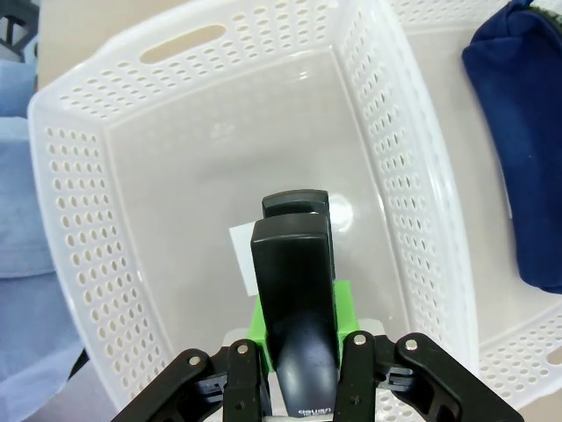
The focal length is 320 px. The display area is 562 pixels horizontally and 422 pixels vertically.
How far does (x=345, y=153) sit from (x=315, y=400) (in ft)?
0.51

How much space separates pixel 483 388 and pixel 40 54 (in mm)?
395

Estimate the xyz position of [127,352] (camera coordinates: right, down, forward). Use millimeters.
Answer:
(-101, 90, 179)

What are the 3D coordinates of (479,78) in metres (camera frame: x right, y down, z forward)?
(0.145, -0.101, 0.187)

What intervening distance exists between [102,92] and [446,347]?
10.33 inches

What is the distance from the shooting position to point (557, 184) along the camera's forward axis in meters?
0.15

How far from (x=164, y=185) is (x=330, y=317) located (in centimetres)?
16.0

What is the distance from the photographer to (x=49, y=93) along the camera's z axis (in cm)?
14.8

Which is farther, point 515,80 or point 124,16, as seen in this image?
point 124,16

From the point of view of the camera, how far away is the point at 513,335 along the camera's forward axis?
0.21 meters

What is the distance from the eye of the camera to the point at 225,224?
0.22 m

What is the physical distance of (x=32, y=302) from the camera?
216 mm

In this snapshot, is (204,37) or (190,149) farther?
(190,149)

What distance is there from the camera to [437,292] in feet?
0.52

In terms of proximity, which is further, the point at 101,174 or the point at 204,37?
the point at 101,174

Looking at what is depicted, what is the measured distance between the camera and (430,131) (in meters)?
0.14

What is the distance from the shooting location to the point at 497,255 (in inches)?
8.23
